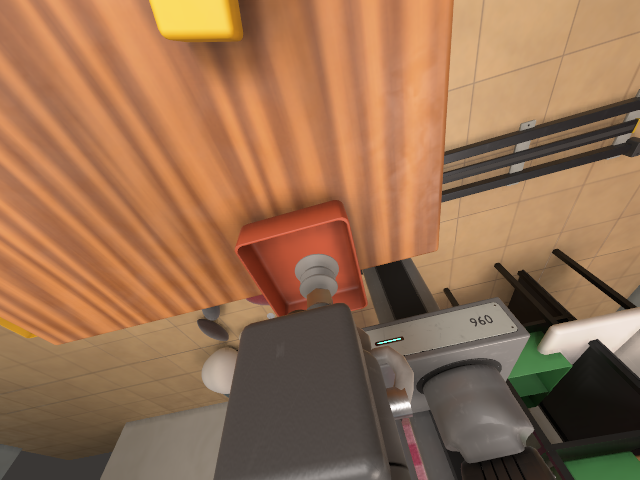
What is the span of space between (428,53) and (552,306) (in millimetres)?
1816

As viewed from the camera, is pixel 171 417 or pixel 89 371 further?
pixel 171 417

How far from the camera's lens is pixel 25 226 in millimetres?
311

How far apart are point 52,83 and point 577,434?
266.0 cm

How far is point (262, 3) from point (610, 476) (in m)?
1.85

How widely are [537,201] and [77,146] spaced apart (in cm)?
175.2

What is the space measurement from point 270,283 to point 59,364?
101.03 inches

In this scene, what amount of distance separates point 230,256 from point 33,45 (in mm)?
277

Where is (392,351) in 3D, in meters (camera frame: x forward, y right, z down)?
(0.088, 0.027, 0.041)

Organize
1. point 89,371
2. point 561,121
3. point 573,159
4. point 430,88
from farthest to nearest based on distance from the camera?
point 89,371 → point 573,159 → point 561,121 → point 430,88

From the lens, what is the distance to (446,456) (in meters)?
0.51

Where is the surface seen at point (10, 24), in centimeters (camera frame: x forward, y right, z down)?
(19.8, -25.8, -18.0)

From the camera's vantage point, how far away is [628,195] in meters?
1.30

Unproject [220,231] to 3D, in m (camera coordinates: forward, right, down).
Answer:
(0.341, -0.142, -0.012)

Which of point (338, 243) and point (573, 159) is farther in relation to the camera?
point (573, 159)

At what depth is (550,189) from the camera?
1232mm

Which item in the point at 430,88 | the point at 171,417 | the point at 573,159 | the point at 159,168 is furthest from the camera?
the point at 171,417

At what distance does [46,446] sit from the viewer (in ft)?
9.52

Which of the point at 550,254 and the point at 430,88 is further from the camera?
the point at 550,254

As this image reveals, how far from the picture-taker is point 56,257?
344 mm

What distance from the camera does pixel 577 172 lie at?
1184mm

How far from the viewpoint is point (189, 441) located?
2.34 meters

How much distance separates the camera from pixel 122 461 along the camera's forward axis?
2365mm
